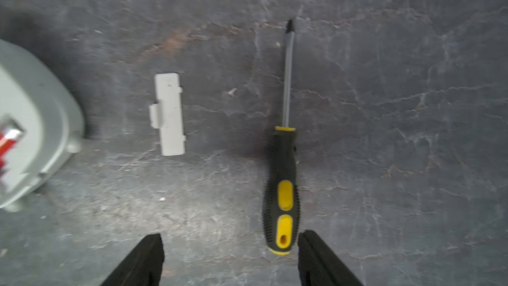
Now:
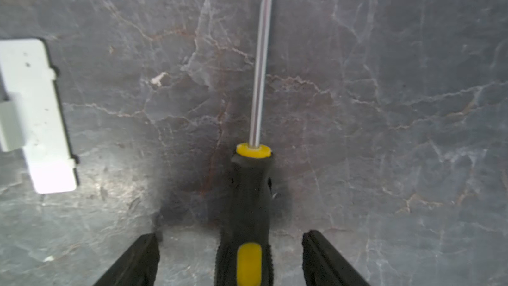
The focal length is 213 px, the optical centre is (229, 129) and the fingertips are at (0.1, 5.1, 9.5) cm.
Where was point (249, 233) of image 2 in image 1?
[284, 175]
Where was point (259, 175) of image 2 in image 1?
[289, 140]
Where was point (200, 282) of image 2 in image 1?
[251, 222]
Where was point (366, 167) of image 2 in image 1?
[355, 144]
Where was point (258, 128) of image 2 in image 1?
[287, 117]
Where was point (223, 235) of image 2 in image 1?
[268, 182]
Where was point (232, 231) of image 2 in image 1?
[274, 175]
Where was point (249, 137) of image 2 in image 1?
[282, 122]
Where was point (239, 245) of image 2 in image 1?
[279, 181]
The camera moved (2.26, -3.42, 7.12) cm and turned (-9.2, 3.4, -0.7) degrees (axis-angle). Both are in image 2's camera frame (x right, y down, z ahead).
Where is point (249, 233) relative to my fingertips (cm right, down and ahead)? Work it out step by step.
Match in image 1: (284, 175)
Lens distortion: small
With the camera's turn undone = (284, 175) rotated by (9.2, -3.4, 0.7) degrees = (269, 140)
Shift in y = 140 - 233 = -93 px
Pixels from centre = 140 - 129 = 11 px
Depth = (focal length * move down - pixels from centre * move ahead) / shift = (213 * (-3.42) - 11 * 7.12) / (-93) = (-728.46 - 78.32) / (-93) = -806.78 / (-93) = 8.7 cm
Right of the camera: about 0.8 cm
Down from the camera: about 4.0 cm
From the fingertips = (right, down, depth) - fingertips = (0.8, 4.0, 8.7) - (0.1, 5.1, 9.5) = (0.7, -1.1, -0.8) cm
Would the fingertips close on that exact spot? maybe
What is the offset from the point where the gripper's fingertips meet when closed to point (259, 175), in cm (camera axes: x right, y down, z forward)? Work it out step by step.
Match in image 1: (289, 140)
Lens distortion: small
With the camera's turn undone = (289, 140) rotated by (9.2, -3.4, 0.7) degrees = (276, 106)
Shift in y = 106 - 175 = -69 px
Pixels from centre = 106 - 129 = -23 px
Depth = (focal length * move down - pixels from centre * move ahead) / shift = (213 * (-3.42) - (-23) * 7.12) / (-69) = (-728.46 - (-163.76)) / (-69) = -564.7 / (-69) = 8.2 cm
Right of the camera: about 1.1 cm
Down from the camera: about 1.6 cm
From the fingertips = (right, down, depth) - fingertips = (1.1, 1.6, 8.2) - (0.1, 5.1, 9.5) = (1.0, -3.5, -1.3) cm
Would the fingertips close on that exact spot? no
